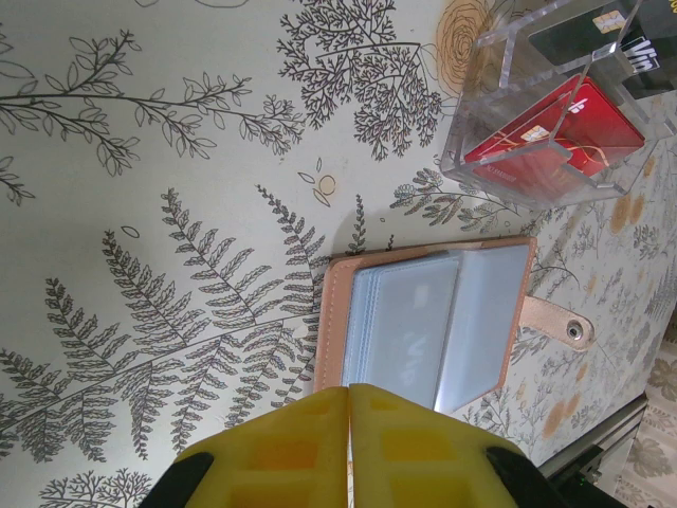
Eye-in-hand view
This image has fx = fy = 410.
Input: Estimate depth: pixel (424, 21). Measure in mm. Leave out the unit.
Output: 159
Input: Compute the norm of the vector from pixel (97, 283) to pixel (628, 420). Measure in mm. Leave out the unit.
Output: 738
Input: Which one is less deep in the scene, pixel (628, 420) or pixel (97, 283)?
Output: pixel (97, 283)
